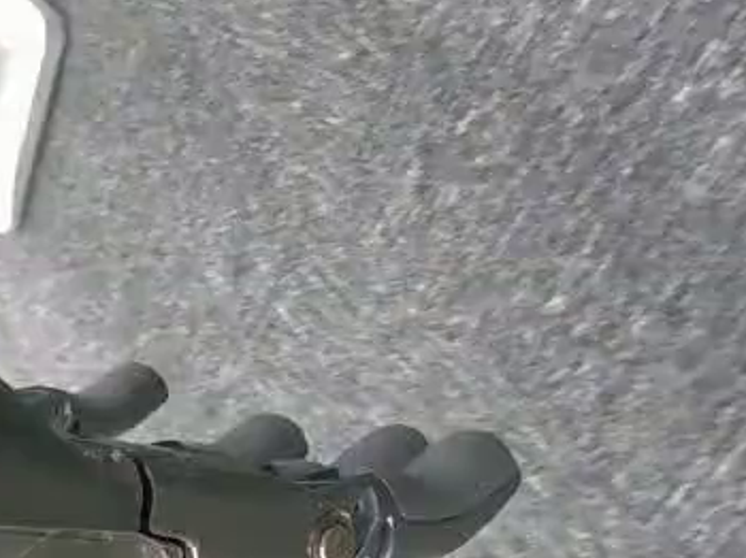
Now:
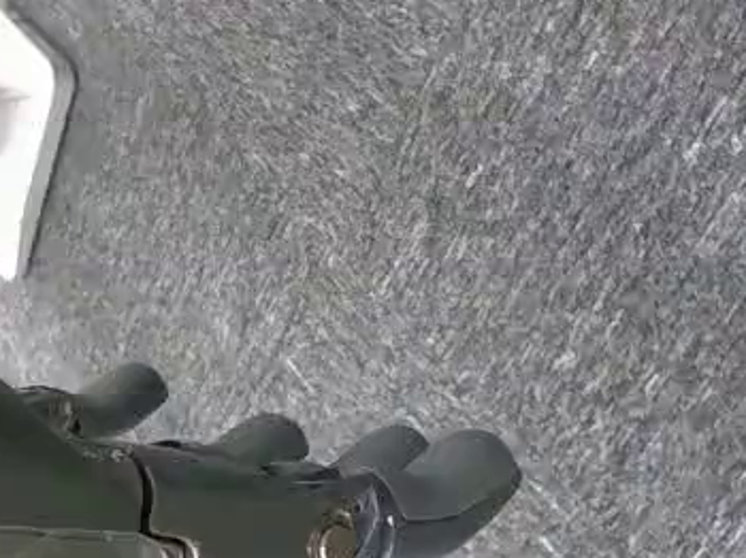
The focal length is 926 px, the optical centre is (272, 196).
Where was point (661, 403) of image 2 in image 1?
[648, 344]
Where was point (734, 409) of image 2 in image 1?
[718, 349]
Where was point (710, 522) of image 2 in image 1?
[694, 459]
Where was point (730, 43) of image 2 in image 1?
out of view
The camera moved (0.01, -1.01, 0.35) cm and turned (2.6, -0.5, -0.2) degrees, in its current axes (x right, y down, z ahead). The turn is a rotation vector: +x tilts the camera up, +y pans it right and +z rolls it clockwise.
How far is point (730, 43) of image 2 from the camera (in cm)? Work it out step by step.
In image 1: out of view, so can't triangulate
Depth ≈ 64.4 cm
